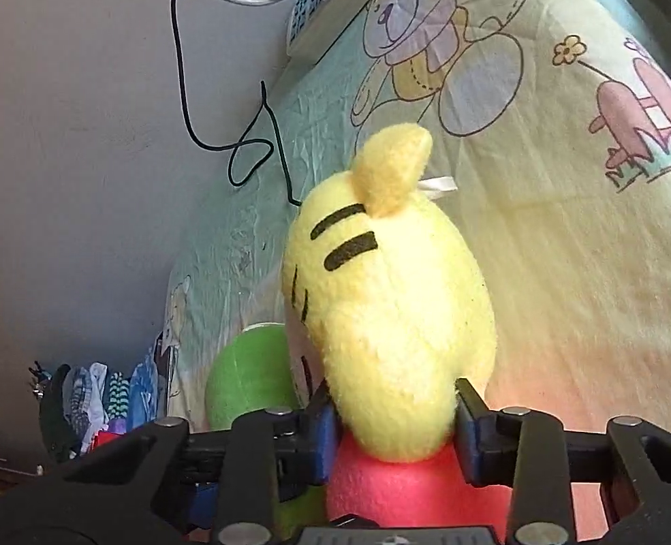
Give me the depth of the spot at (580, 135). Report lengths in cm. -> 18.3 cm
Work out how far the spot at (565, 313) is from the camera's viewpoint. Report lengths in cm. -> 17.4 cm
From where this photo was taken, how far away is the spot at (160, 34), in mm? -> 522 mm
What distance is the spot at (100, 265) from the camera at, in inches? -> 34.3 in
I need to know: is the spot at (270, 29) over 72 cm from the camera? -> No
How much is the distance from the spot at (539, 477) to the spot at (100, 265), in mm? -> 929 mm
